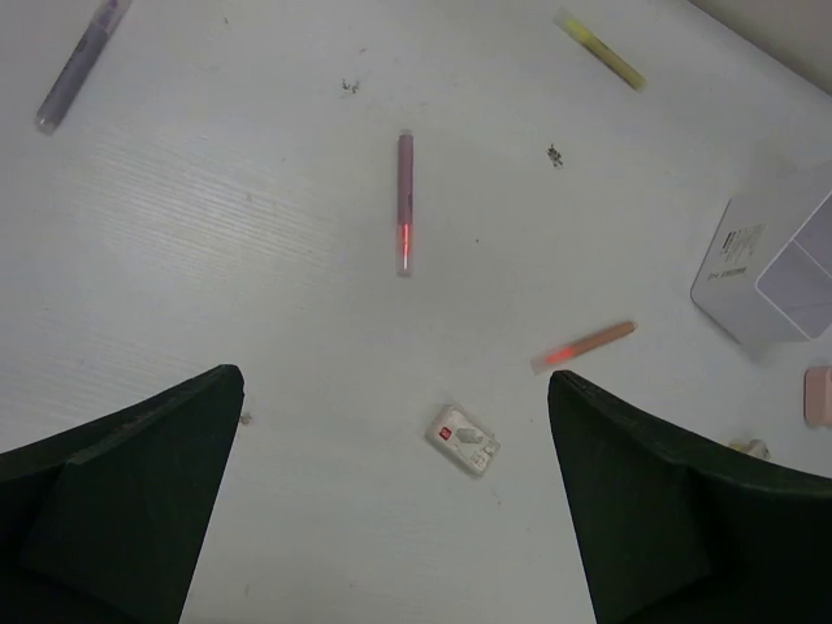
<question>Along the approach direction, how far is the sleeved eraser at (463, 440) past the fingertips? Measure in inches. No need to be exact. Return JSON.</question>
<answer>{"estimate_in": 4}</answer>
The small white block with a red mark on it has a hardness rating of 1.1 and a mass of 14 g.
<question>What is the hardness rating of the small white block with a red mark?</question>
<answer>1.1</answer>
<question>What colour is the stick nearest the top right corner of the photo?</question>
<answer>The stick is yellow.</answer>
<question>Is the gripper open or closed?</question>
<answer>It is open.</answer>
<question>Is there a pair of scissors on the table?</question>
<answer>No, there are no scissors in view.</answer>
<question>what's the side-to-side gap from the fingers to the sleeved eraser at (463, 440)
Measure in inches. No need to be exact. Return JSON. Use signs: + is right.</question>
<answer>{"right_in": 2}</answer>
